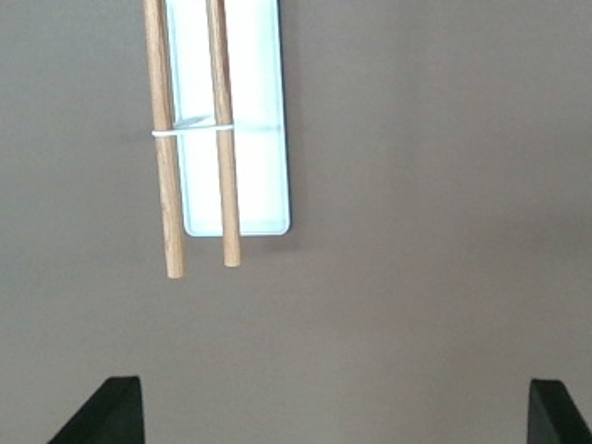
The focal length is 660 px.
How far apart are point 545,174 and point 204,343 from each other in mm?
390

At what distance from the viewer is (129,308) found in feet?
2.354

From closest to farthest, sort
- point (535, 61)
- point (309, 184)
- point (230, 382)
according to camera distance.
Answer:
1. point (535, 61)
2. point (309, 184)
3. point (230, 382)

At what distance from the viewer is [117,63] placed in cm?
65.9

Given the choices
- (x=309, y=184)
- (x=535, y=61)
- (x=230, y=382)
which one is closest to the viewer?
(x=535, y=61)

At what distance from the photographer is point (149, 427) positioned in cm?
74.6

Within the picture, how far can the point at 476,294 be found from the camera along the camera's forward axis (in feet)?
2.124

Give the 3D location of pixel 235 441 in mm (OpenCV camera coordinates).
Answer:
(-63, 234, 732)

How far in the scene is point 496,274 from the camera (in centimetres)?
63.9

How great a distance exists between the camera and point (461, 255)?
64.1cm

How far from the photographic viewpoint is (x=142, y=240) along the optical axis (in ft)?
2.287

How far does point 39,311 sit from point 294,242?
286mm

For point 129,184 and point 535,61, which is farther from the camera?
point 129,184

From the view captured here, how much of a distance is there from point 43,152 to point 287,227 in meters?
0.261

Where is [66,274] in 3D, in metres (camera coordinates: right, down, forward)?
(-0.237, 0.053, 0.721)

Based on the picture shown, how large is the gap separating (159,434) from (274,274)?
0.225 meters

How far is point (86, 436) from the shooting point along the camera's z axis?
13.3 centimetres

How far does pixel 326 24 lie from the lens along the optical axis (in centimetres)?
61.3

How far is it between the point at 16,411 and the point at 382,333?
41.2cm

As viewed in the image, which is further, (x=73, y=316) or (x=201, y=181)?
(x=73, y=316)

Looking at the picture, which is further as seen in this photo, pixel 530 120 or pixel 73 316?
pixel 73 316

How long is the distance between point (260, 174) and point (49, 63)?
9.36 inches

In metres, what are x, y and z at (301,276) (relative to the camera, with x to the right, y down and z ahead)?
(0.007, 0.054, 0.676)
